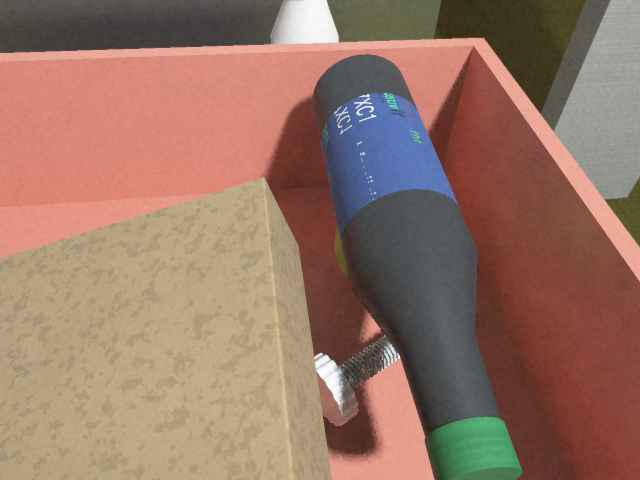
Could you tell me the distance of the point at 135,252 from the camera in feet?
0.669

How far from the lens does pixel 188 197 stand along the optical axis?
16.16 inches

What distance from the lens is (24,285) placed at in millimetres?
210

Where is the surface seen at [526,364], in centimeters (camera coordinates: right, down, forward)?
(12.4, 7.5, 31.2)

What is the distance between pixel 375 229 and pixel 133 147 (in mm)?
224

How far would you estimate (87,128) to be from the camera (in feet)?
1.172

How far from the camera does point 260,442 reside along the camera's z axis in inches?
5.63

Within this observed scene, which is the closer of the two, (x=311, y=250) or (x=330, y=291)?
(x=330, y=291)

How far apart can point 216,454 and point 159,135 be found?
27.5cm

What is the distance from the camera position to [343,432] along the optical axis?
11.24 inches

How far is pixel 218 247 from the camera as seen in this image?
0.193 meters

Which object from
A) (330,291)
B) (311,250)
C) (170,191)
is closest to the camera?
(330,291)

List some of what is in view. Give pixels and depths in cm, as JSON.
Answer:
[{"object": "bolt", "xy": [354, 370], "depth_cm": 28.4}]

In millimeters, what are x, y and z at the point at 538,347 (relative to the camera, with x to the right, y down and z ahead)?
(125, 61, 297)

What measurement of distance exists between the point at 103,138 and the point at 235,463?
29.0 cm

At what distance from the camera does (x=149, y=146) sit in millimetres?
375

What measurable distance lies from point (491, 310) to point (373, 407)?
0.355ft

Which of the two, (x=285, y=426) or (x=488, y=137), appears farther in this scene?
(x=488, y=137)
